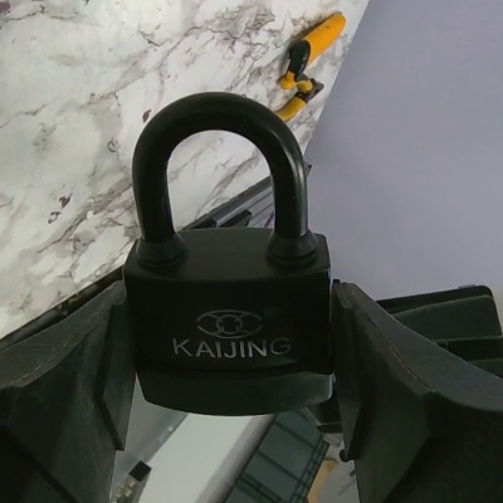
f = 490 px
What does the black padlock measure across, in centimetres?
5
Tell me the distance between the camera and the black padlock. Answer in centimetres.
12
